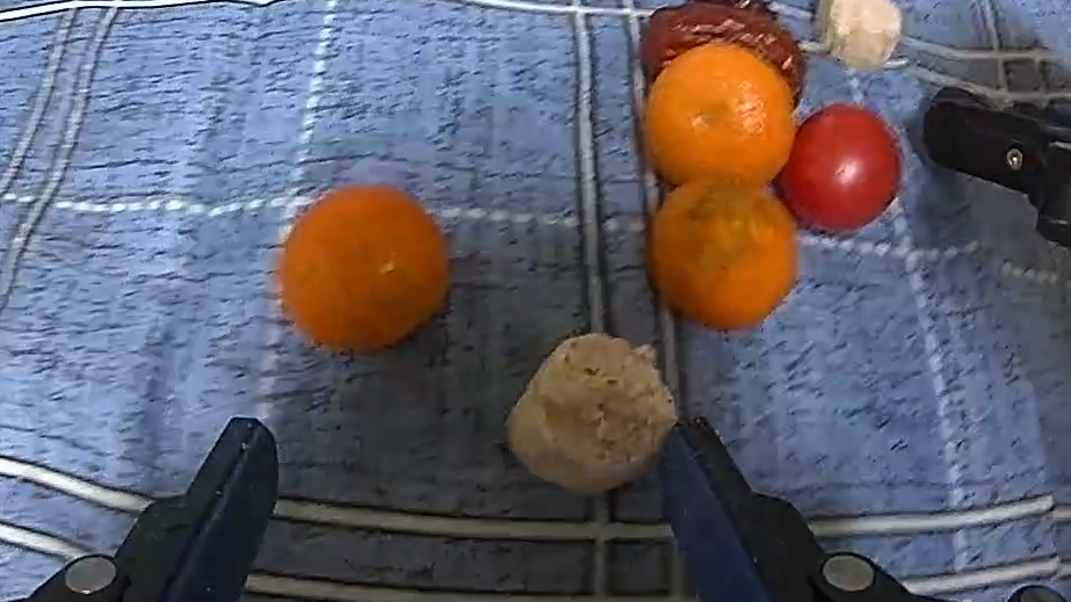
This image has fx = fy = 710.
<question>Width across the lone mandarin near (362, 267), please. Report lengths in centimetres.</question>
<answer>About 3.2 centimetres, judging by the image.</answer>
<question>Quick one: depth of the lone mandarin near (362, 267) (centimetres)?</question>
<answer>Estimated at 12.5 centimetres.</answer>
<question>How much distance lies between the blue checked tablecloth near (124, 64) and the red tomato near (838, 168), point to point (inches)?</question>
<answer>approx 7.4 inches</answer>
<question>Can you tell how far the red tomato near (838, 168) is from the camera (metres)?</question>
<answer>The depth is 0.147 metres.</answer>
